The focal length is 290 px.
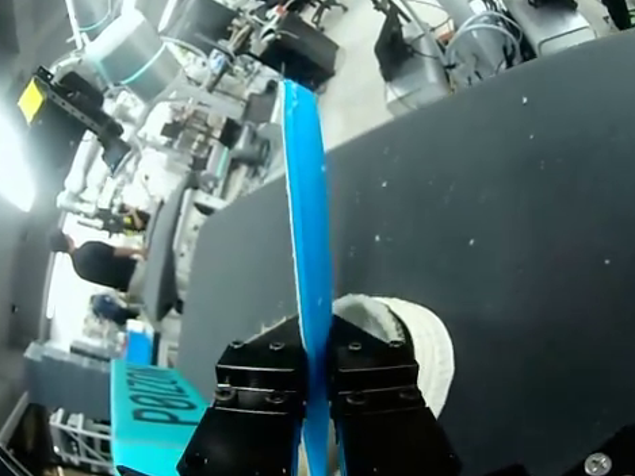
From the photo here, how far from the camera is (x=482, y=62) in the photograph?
0.727 metres

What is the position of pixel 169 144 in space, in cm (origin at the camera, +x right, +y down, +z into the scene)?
(-192.4, -119.4, 322.4)

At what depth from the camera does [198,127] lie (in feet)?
10.669

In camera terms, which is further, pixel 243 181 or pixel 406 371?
pixel 243 181

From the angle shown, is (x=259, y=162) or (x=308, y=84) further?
(x=259, y=162)

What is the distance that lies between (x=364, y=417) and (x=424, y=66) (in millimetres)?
997

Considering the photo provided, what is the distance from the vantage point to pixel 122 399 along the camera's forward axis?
27.1cm

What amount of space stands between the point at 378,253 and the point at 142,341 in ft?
4.628

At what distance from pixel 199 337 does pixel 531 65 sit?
1.909 feet

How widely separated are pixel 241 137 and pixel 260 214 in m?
2.070

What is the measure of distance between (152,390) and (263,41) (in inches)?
85.12

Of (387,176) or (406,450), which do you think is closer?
(406,450)

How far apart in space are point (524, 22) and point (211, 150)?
10.416 ft

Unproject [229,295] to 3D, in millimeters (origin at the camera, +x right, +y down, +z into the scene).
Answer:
(-129, 86, 404)

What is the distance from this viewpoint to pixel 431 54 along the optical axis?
761mm

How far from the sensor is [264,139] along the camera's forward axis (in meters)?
2.248

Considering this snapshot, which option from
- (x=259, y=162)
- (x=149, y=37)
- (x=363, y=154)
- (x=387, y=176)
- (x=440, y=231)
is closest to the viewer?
(x=440, y=231)

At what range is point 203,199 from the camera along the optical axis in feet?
4.186

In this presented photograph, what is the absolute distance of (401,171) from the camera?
0.689 feet

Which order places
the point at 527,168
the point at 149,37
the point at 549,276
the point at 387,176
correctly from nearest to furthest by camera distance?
the point at 549,276, the point at 527,168, the point at 387,176, the point at 149,37

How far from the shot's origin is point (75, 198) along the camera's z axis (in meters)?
1.008

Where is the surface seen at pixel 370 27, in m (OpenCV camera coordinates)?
(0.402, -1.559, 1.687)

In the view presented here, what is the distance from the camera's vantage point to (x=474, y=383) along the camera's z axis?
124 mm
